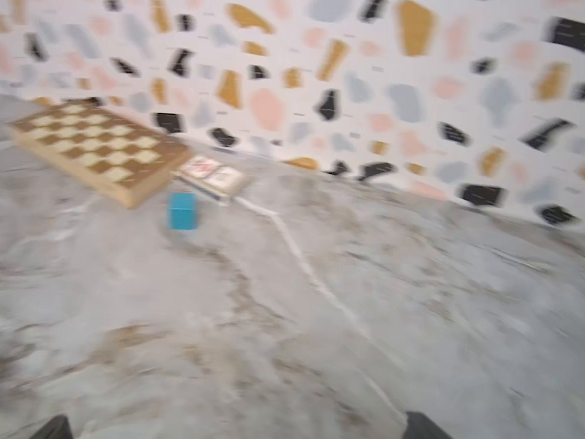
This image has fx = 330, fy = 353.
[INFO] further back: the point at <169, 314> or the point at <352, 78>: The point at <352, 78>.
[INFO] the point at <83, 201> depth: 38.3 centimeters.
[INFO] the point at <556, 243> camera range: 48.2 centimeters.
